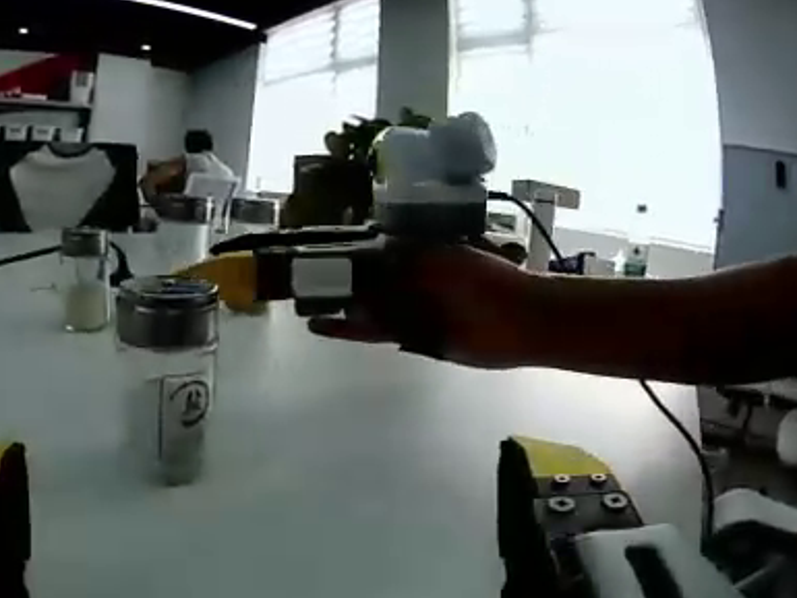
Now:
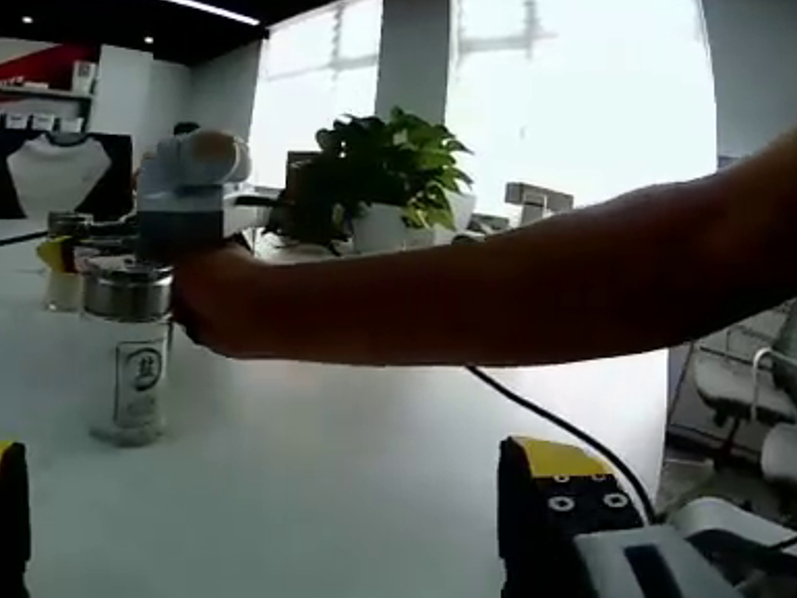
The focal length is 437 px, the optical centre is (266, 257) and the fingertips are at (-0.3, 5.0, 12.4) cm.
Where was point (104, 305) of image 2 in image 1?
[142, 334]
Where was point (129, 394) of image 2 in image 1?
[174, 430]
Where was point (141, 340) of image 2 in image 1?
[187, 372]
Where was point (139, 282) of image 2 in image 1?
[182, 309]
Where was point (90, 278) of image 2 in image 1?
[125, 305]
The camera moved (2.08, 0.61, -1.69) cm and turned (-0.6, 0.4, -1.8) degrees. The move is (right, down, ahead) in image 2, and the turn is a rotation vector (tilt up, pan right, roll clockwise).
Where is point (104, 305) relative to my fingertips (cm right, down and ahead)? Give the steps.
Same point in image 1: (142, 334)
Lens distortion: too large to triangulate
Estimated depth ~ 17.8 cm
Right of the camera ~ -7.0 cm
Down from the camera ~ 2.1 cm
From the fingertips = (right, down, depth) - fingertips = (-7.0, 2.1, 17.8) - (-0.3, 5.0, 12.4) = (-6.7, -2.9, 5.4) cm
Would the fingertips close on that exact spot? no
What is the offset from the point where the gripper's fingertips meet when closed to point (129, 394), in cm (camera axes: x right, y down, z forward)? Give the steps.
Same point in image 1: (174, 430)
Lens distortion: too large to triangulate
Estimated depth ~ 18.4 cm
Right of the camera ~ -6.2 cm
Down from the camera ~ 6.2 cm
From the fingertips = (right, down, depth) - fingertips = (-6.2, 6.2, 18.4) - (-0.3, 5.0, 12.4) = (-5.9, 1.2, 6.0) cm
Would the fingertips close on that exact spot? no
